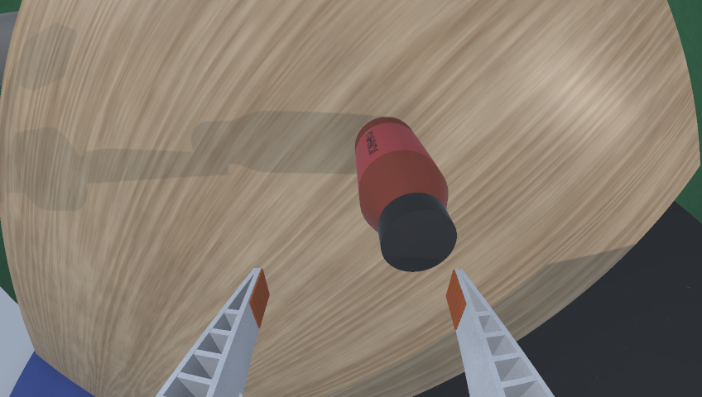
* **the spot at pixel (273, 231) z distance from camera:** 238 millimetres
* **the spot at pixel (175, 11) z distance from camera:** 150 millimetres
* **the spot at pixel (146, 216) z distance from camera:** 229 millimetres
* **the spot at pixel (310, 16) z distance from camera:** 160 millimetres
